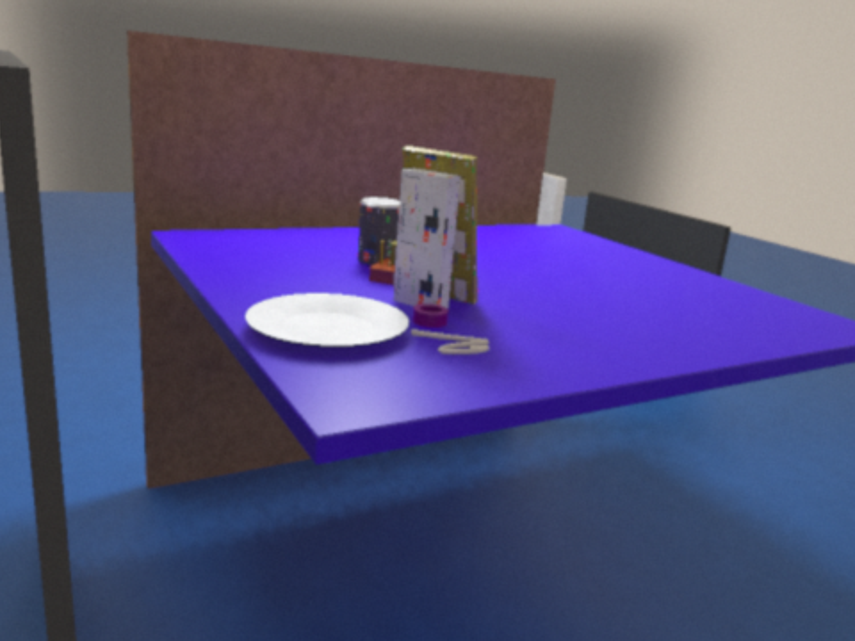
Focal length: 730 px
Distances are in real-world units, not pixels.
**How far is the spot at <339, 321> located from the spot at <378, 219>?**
32 centimetres

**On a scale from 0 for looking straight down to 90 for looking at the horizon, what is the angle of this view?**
72°

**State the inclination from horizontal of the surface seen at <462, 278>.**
77°

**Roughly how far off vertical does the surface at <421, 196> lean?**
0°

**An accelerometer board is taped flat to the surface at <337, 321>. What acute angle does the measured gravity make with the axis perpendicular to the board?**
1°

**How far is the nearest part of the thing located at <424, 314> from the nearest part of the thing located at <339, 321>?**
2 centimetres

